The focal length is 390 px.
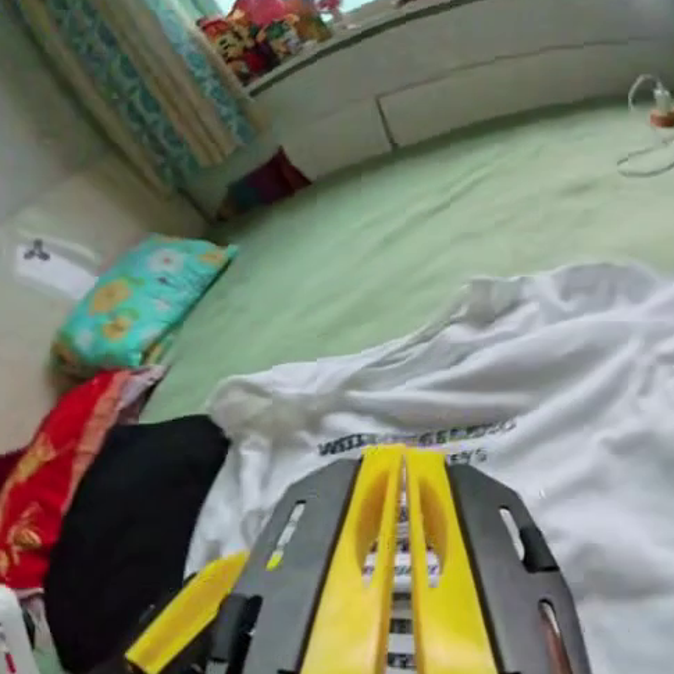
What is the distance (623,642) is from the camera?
127mm

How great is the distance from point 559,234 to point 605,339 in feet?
0.763

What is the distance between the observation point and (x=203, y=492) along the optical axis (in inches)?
15.97

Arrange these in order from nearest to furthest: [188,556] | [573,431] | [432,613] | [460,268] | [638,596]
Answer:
[432,613], [638,596], [573,431], [188,556], [460,268]

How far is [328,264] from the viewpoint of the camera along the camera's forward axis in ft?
2.419

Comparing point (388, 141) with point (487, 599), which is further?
point (388, 141)

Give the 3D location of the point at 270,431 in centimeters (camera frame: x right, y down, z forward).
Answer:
(-7.7, 10.3, 43.3)

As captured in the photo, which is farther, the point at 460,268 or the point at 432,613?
the point at 460,268

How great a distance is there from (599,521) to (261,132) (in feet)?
4.792

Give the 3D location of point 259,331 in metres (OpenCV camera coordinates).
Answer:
(-0.132, -0.013, 0.676)

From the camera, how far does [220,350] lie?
0.714 metres

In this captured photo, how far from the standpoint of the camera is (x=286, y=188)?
142.8cm

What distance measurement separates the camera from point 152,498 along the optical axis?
42.1 centimetres

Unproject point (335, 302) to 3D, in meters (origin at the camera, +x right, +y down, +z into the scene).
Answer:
(-0.003, -0.053, 0.600)

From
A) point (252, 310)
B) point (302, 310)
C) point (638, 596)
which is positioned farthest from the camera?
point (252, 310)

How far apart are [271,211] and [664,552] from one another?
4.549 ft

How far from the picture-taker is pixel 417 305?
47.8 cm

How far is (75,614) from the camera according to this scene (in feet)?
1.146

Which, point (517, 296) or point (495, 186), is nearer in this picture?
point (517, 296)

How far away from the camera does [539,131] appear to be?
0.863m

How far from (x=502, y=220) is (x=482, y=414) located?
1.246 feet

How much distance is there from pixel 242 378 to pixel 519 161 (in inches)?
27.62

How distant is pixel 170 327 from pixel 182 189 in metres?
0.805
